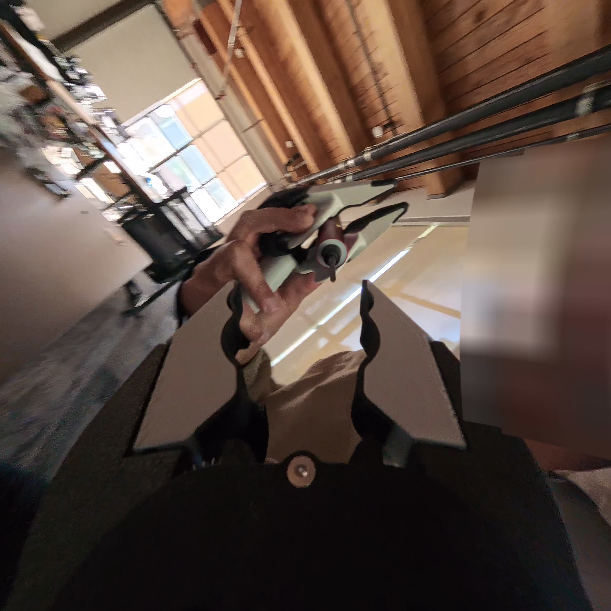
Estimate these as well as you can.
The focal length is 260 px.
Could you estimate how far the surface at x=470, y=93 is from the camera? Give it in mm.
2371 mm
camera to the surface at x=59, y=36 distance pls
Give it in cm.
415 cm
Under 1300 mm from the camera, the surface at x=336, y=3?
No
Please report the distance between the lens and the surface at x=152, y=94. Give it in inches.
191 in
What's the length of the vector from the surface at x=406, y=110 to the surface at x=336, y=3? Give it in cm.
145 cm
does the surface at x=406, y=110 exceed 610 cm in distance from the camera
No
